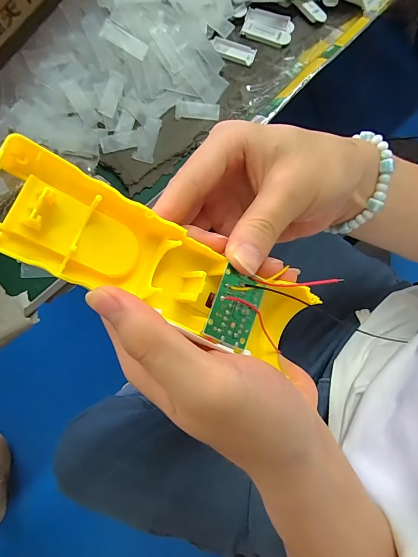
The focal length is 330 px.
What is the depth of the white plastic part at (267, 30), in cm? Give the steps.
Edge pixels: (243, 22), (291, 36)
Actual span: about 5.8 cm
Apparent span = sqrt((291 - 243)^2 + (36 - 22)^2) = 50 px
Distance from the camera = focal length * actual span / apparent span = 330 * 5.8 / 50 = 38.3 cm
